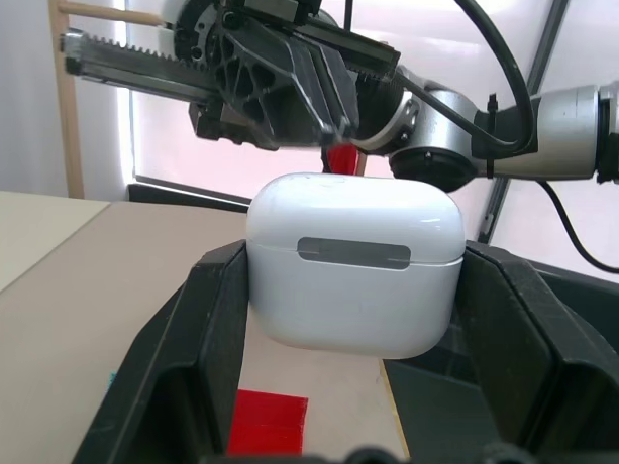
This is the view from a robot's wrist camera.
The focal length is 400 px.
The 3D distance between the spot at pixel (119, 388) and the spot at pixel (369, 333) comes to 2.1 inches.
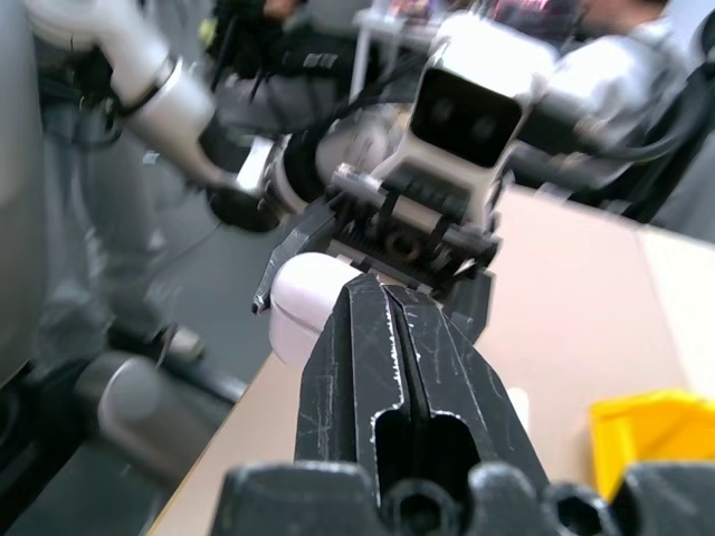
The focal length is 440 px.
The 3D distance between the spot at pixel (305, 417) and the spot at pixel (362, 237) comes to 5.3 inches.
